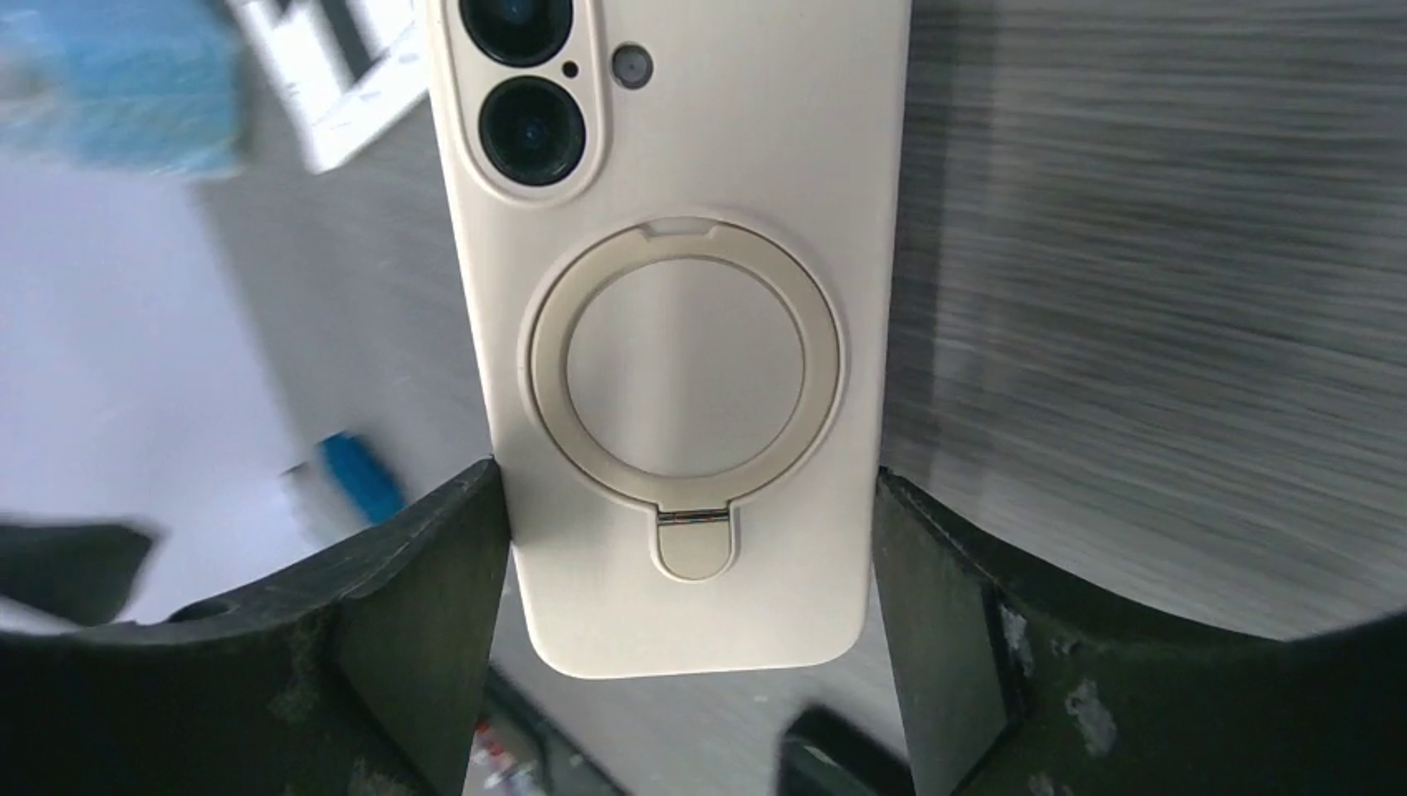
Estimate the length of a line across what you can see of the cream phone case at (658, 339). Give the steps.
True size ≈ 7.3 cm
Edges: (473, 339), (885, 339)
Size in the image = 885 − 473 = 412 px
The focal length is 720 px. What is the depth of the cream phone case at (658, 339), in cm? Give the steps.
Depth = focal length × true size ÷ size in the image = 720 × 7.3 ÷ 412 = 12.8 cm
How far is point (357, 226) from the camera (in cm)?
31.9
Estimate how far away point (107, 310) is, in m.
0.547
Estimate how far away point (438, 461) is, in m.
0.374
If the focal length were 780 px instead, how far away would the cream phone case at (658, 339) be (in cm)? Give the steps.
Depth = focal length × true size ÷ size in the image = 780 × 7.3 ÷ 412 = 13.8 cm
